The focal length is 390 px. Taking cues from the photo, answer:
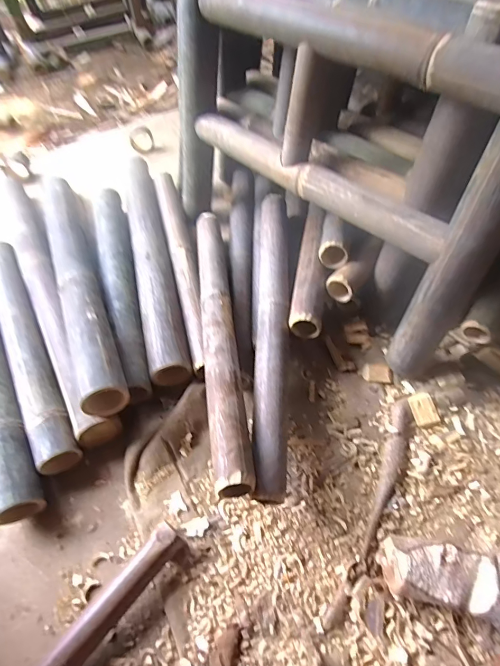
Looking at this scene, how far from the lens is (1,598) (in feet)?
1.909

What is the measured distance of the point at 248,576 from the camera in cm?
57.7

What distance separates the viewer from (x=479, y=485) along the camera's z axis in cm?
62.5

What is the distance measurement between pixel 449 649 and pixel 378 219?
0.610m

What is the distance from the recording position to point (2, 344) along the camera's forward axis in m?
0.777

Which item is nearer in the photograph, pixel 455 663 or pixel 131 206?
pixel 455 663

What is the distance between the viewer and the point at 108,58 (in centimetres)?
207.2

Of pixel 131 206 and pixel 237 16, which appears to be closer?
pixel 237 16

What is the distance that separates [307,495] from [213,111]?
791mm

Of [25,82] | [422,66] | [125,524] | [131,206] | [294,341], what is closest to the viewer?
[422,66]

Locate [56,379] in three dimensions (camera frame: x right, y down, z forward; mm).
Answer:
(-357, 85, 726)

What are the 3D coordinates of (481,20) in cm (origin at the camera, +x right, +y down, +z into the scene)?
(27.8, -37.6, 47.4)

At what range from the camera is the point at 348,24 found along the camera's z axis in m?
0.547

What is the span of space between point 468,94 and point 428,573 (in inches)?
24.05

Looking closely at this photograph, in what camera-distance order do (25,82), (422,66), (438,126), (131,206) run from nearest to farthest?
(422,66) < (438,126) < (131,206) < (25,82)

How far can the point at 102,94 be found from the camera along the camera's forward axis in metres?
1.857

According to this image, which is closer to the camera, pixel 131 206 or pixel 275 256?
pixel 275 256

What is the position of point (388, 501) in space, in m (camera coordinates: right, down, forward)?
(0.218, 0.265, 0.618)

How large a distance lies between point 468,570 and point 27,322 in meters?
0.868

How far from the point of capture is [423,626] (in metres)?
0.528

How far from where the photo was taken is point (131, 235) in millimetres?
935

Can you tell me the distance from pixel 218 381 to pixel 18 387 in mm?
381

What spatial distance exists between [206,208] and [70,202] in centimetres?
35.8
